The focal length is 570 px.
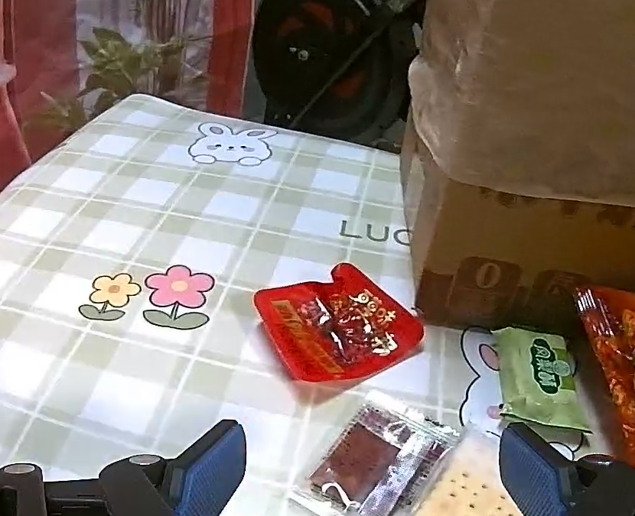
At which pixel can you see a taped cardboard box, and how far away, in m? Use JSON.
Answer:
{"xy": [613, 86], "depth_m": 0.235}

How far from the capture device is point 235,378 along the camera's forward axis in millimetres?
299

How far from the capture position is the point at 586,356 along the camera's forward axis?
12.75 inches

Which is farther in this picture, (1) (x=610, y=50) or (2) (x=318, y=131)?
(2) (x=318, y=131)

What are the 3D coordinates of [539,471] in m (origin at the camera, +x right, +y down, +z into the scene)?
(0.043, 0.042, 0.101)

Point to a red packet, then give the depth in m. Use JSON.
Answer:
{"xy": [341, 331], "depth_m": 0.314}

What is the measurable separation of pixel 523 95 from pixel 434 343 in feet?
0.50

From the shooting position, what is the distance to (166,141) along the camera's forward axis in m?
0.50

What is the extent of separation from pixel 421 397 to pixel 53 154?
37.9 centimetres

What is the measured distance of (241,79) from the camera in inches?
47.72

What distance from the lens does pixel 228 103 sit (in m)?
1.22

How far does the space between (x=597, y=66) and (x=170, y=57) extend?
94.9 centimetres

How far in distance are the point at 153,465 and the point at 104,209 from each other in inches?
13.54

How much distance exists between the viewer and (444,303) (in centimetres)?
32.9

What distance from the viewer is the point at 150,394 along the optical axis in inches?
11.18

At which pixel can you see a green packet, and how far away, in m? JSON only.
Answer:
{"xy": [540, 381], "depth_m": 0.288}

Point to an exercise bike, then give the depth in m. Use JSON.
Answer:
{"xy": [337, 10], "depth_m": 1.272}

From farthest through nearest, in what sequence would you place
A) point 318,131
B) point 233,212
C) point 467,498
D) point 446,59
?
point 318,131, point 233,212, point 446,59, point 467,498

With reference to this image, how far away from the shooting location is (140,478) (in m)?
0.09

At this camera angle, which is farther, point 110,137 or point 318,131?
point 318,131

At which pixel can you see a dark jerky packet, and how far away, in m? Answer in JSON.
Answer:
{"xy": [372, 465], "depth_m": 0.261}

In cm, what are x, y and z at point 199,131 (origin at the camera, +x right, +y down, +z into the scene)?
(-11.1, -11.8, 52.0)

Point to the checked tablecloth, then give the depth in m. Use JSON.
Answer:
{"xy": [77, 239], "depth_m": 0.379}
